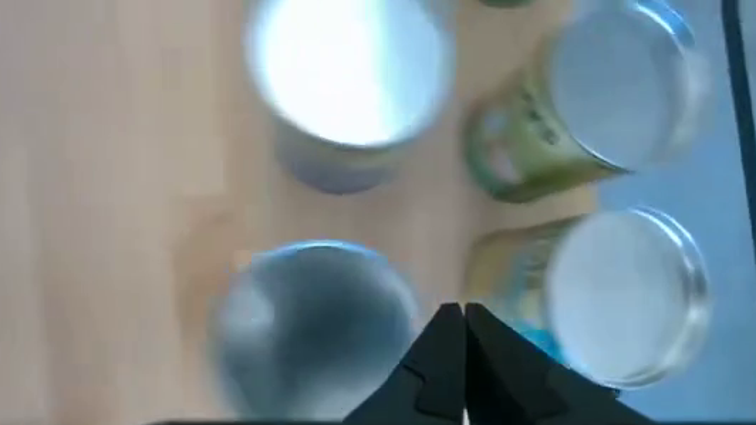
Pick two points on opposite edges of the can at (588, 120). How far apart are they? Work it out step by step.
True span ≈ 5.7 cm
Edges: (557, 31), (608, 176)
Apparent span = √((608 - 557)² + (176 - 31)²) = 154 px
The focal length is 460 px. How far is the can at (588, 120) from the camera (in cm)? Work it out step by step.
Depth = focal length · true span / apparent span = 460 · 5.7 / 154 = 17.0 cm
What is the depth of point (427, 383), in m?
0.068
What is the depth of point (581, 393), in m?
0.065
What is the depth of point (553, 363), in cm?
7.5
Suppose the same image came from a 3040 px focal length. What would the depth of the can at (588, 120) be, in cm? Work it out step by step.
Depth = focal length · true span / apparent span = 3040 · 5.7 / 154 = 112.5 cm
